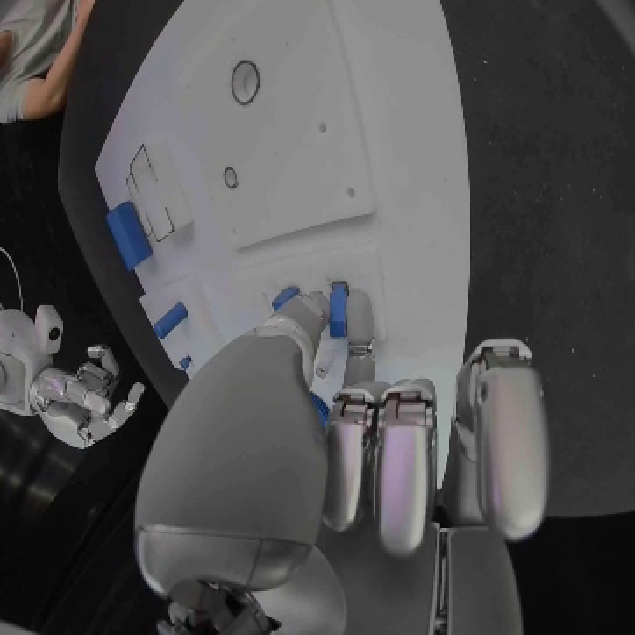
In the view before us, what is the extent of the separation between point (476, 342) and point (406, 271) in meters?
0.061

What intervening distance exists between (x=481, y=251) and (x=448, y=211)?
2.7 centimetres

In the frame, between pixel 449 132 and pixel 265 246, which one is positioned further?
pixel 265 246

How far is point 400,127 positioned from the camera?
101mm

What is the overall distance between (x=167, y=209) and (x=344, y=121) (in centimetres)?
14.9

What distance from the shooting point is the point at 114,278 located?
1.139 ft

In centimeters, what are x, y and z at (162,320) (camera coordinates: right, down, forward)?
(-15.8, -0.2, 21.4)

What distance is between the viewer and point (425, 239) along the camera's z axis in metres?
0.120

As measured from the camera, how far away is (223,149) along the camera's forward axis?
138mm

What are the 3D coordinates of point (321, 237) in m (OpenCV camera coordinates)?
(0.003, -0.040, 0.149)

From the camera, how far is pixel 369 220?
0.130m

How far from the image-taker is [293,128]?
0.380 ft

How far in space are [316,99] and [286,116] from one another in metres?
0.018

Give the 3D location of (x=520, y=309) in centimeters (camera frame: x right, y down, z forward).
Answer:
(12.0, -0.8, 11.3)

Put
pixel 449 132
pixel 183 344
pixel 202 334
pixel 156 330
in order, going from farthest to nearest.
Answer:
pixel 183 344 > pixel 202 334 > pixel 156 330 > pixel 449 132

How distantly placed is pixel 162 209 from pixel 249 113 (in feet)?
0.373

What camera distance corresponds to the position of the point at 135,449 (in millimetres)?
1039

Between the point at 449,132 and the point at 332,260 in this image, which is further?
the point at 332,260

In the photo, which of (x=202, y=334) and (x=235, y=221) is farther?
(x=202, y=334)

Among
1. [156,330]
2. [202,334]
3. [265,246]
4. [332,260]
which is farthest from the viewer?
[202,334]

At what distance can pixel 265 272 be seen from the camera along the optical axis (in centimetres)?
17.3

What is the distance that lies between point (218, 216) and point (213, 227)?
0.012m

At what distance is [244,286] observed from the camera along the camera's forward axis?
0.189m
